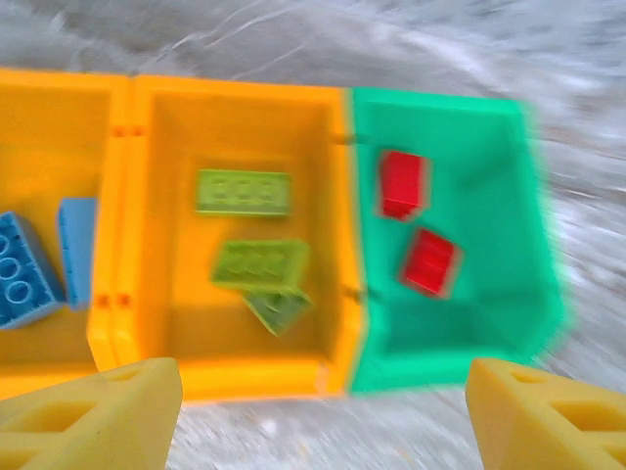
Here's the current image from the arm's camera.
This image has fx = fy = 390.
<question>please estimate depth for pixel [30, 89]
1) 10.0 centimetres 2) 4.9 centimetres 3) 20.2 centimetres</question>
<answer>3) 20.2 centimetres</answer>
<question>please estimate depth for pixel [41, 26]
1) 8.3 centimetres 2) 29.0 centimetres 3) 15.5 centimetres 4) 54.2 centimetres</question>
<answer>2) 29.0 centimetres</answer>
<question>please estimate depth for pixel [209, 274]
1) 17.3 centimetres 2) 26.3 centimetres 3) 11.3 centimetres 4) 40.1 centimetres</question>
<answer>2) 26.3 centimetres</answer>
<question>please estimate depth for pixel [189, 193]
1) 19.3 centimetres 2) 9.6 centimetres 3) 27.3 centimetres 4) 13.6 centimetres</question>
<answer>3) 27.3 centimetres</answer>
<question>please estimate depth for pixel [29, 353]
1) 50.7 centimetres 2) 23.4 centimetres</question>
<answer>2) 23.4 centimetres</answer>
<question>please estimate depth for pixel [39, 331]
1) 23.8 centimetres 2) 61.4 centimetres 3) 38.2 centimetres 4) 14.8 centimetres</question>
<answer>1) 23.8 centimetres</answer>
